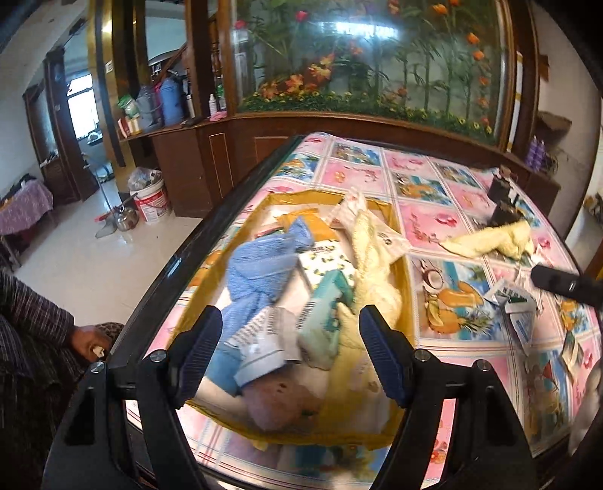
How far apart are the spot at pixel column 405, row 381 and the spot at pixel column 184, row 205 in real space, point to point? 1.877 m
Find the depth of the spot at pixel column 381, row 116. 1.139 m
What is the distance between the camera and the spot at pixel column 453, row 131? 1.030 m
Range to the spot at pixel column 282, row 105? 1.231 m
